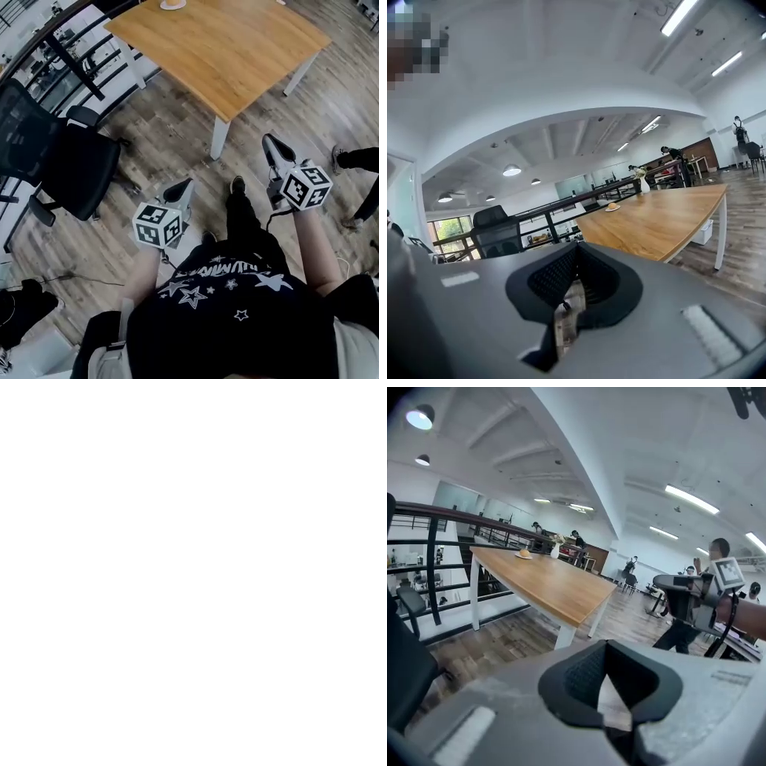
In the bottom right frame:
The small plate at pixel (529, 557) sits 41.9in from the camera.
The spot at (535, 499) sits 247.5in from the camera.
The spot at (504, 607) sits 53.2in from the camera.
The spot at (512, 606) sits 57.6in from the camera.
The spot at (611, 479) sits 88.7in from the camera.
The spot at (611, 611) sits 97.9in from the camera.
